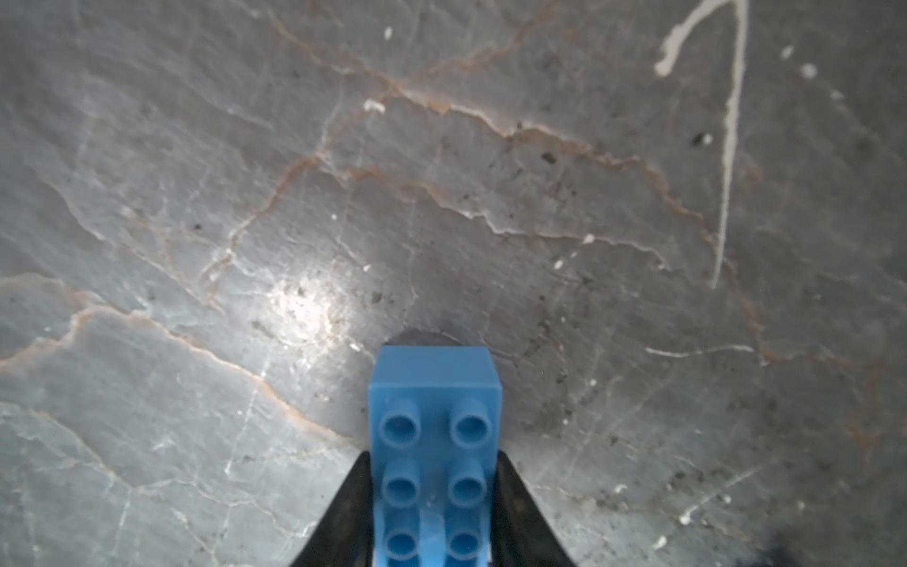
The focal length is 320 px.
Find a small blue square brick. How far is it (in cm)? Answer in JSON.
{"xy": [436, 386], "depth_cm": 7.6}
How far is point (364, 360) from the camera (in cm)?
9.1
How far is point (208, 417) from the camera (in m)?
0.094
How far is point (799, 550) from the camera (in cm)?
11.7
